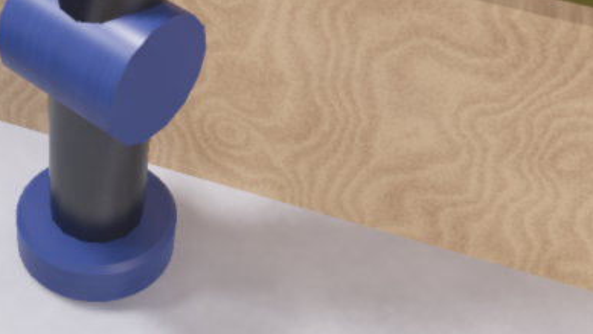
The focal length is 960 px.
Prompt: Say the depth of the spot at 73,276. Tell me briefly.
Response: About 0.584 m from the camera.

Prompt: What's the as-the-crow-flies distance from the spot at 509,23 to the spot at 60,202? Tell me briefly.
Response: Approximately 0.284 m.

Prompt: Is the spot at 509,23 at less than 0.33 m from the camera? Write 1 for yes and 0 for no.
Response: 0

